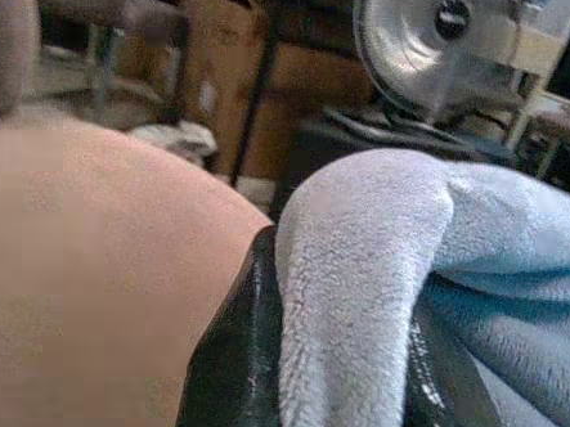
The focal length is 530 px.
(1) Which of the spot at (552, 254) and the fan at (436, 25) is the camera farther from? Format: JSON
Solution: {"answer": "fan at (436, 25)"}
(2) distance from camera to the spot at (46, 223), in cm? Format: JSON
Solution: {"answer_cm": 38.7}
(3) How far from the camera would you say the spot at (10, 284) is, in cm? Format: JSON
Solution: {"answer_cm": 31.9}
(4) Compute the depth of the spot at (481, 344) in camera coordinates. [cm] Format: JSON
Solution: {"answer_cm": 9.4}
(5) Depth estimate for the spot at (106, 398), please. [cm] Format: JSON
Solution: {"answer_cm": 27.0}
